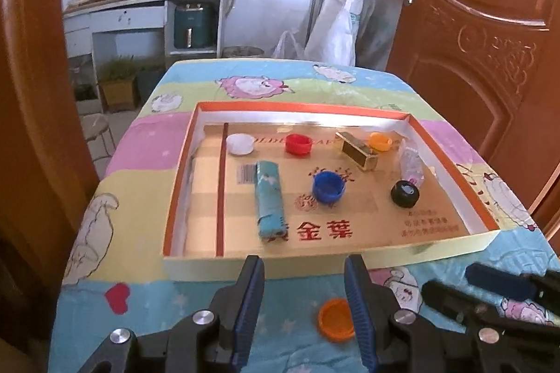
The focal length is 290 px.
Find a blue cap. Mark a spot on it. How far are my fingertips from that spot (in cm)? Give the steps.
Where the fingertips would meet: at (306, 263), depth ≈ 13.1 cm
Blue cap: at (328, 188), depth ≈ 26.7 cm
Ahead = object depth − fingertip depth = 26.7 − 13.1 = 13.6 cm
Right of the fingertips ≈ 2.0 cm
Down from the fingertips ≈ -3.5 cm
Total distance = √(ahead² + right² + down²) = √(13.6² + 2.0² + (-3.5)²) = 14.2 cm
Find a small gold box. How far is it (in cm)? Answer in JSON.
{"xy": [364, 155], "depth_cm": 30.2}
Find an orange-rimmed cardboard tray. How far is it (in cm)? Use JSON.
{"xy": [212, 220], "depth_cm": 23.2}
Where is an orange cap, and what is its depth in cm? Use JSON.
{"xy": [333, 322], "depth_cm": 18.0}
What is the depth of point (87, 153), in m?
0.23
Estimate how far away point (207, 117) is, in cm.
33.8
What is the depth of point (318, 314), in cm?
18.0
